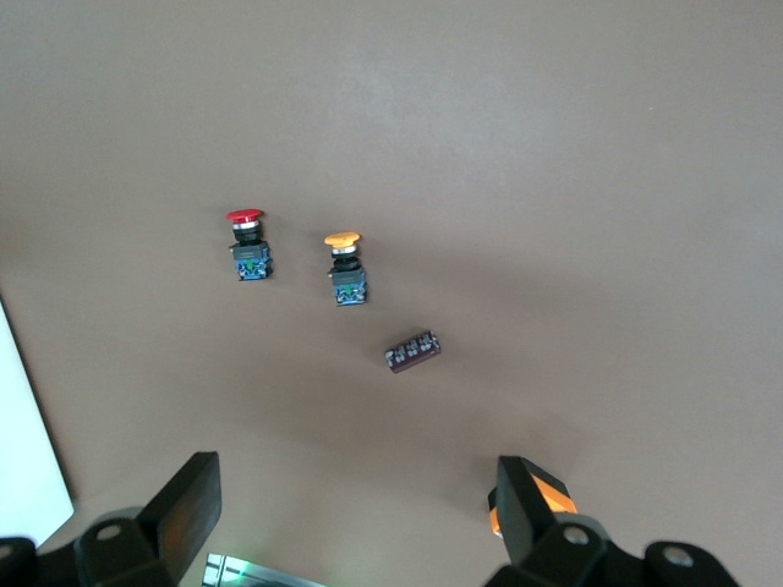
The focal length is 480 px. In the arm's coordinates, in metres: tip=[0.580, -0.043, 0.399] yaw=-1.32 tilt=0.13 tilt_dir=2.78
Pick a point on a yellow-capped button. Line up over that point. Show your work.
Yellow-capped button: pixel (344, 239)
Spot straight below the gripper: (408, 269)
Gap right in the picture ≈ -0.068 m
Gap up in the picture ≈ 0.039 m
Picture right, in the arm's axes = (cos(yaw), sin(yaw)) = (cos(-1.32), sin(-1.32)) = (0.248, -0.969)
Picture up, in the arm's axes = (-sin(yaw), cos(yaw)) = (0.969, 0.248)
Move = gap right × picture right + gap up × picture up = -0.068 × (0.248, -0.969) + 0.039 × (0.969, 0.248) = (0.021, 0.076) m
New position = tip + move = (0.580, -0.043) + (0.021, 0.076) = (0.601, 0.033) m
Length of the move = √(0.021² + 0.076²) = 0.079 m
Already lined up (within 0.02 m)? 0.079 ≥ 0.02, so no
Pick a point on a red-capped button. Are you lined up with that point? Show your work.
Red-capped button: pixel (251, 214)
Spot straight below the gripper: (408, 269)
Gap right in the picture ≈ -0.173 m
Gap up in the picture ≈ 0.066 m
Picture right, in the arm's axes = (cos(yaw), sin(yaw)) = (cos(-1.32), sin(-1.32)) = (0.248, -0.969)
Picture up, in the arm's axes = (-sin(yaw), cos(yaw)) = (0.969, 0.248)
Move = gap right × picture right + gap up × picture up = -0.173 × (0.248, -0.969) + 0.066 × (0.969, 0.248) = (0.021, 0.184) m
New position = tip + move = (0.580, -0.043) + (0.021, 0.184) = (0.601, 0.141) m
Length of the move = √(0.021² + 0.184²) = 0.185 m
Lined up (within 0.02 m)? 0.185 ≥ 0.02, so no
